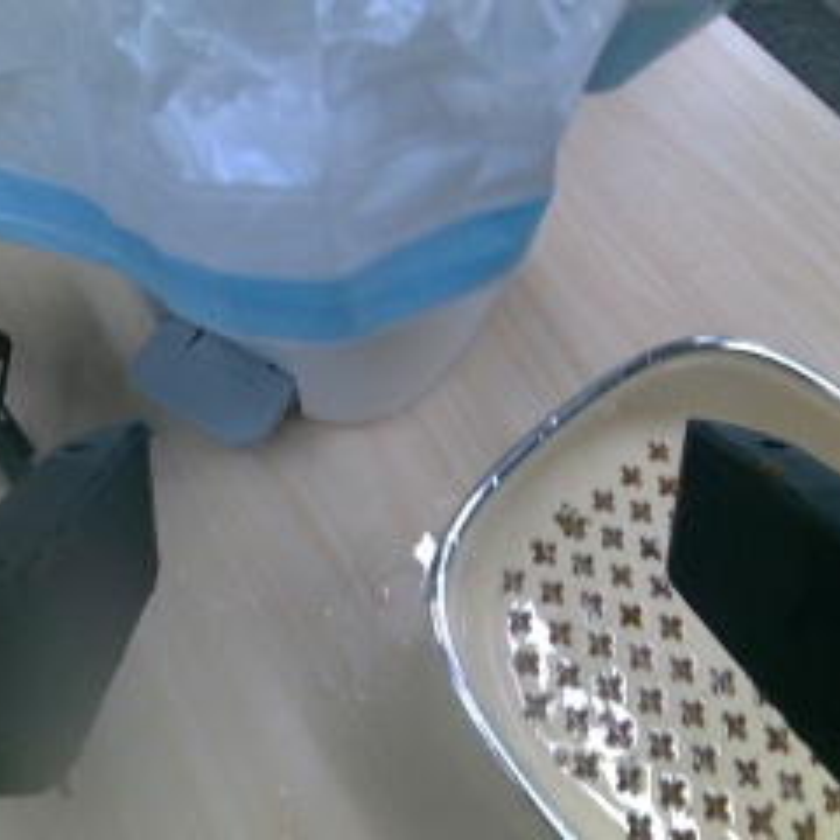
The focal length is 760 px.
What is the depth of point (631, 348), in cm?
36.9
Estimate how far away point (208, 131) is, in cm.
14.5
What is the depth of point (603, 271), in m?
0.39
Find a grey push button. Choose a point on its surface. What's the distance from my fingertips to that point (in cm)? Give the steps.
Where the fingertips would meet: pixel (408, 463), depth ≈ 11.2 cm
Grey push button: pixel (197, 376), depth ≈ 32.6 cm
Forward = object depth − fingertip depth = 32.6 − 11.2 = 21.4 cm
Right of the fingertips ≈ -7.3 cm
Down from the fingertips ≈ -2.5 cm
Straight-line distance = √(forward² + right² + down²) = √(21.4² + (-7.3)² + (-2.5)²) = 22.7 cm
